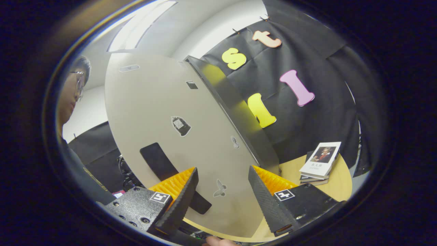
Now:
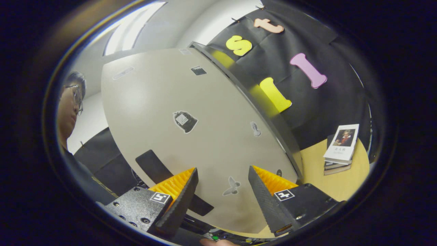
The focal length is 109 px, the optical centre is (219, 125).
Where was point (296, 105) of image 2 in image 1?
[280, 122]
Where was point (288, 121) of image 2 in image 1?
[270, 136]
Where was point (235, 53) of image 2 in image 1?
[229, 67]
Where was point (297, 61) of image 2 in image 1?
[287, 78]
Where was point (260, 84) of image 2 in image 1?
[247, 100]
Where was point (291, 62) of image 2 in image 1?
[281, 79]
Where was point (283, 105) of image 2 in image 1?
[267, 120]
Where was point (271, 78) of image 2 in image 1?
[259, 94]
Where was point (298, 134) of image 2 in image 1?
[279, 149]
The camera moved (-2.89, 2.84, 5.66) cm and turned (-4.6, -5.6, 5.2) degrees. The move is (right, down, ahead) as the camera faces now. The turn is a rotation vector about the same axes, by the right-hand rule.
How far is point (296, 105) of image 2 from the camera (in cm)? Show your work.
Match in image 1: (280, 122)
Lens distortion: too large to triangulate
Depth by eye: about 63.8 cm
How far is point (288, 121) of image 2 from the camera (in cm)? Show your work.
Match in image 1: (270, 136)
Lens distortion: too large to triangulate
Depth by eye: about 69.3 cm
